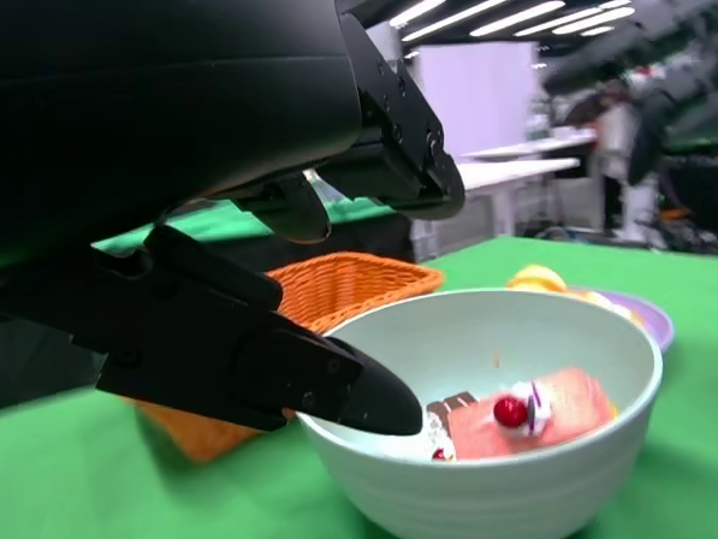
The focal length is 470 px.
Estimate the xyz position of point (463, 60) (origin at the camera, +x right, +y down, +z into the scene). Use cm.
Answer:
(91.7, -182.7, 411.6)

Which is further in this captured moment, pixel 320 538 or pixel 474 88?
pixel 474 88

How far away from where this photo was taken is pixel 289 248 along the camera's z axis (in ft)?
3.42

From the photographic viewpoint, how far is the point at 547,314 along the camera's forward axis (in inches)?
12.67

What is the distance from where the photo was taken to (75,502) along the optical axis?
1.121 feet

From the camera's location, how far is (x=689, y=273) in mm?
569

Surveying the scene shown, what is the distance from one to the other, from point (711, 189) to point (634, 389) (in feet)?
9.25

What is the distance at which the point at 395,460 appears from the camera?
0.19 m

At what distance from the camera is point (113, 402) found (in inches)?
18.47

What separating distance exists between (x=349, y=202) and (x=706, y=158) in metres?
2.38

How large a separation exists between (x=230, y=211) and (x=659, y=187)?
243.3 cm

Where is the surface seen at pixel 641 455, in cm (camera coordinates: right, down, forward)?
(18.1, 11.9, 29.4)

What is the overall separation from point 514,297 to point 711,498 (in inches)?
6.34

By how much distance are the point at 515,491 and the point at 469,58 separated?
14.751 ft

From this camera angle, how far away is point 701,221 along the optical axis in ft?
7.96

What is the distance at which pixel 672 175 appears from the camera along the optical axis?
8.448 ft

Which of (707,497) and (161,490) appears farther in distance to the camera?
(161,490)

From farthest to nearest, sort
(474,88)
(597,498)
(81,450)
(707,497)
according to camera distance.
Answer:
1. (474,88)
2. (81,450)
3. (707,497)
4. (597,498)

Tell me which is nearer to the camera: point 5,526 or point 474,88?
point 5,526

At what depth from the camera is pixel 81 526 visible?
0.32 m

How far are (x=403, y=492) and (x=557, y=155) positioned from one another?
2881mm

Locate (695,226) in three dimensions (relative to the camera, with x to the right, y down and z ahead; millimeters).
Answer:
(1792, -227, 2440)

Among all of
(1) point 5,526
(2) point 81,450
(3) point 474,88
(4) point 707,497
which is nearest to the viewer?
(4) point 707,497
